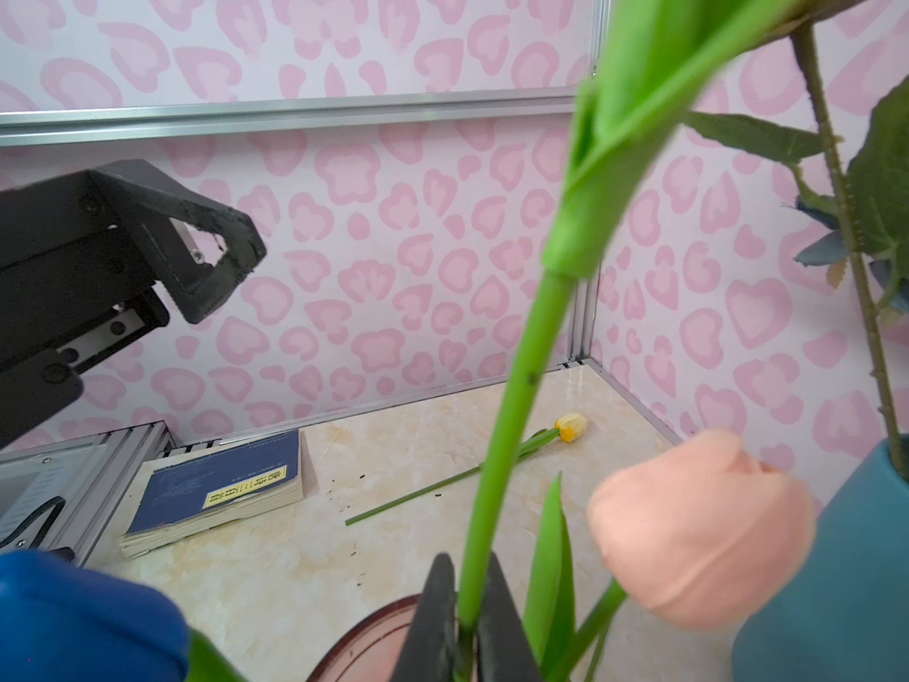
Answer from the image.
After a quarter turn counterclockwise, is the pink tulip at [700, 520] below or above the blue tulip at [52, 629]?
Above
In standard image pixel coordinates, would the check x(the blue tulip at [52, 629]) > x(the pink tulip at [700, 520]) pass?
No
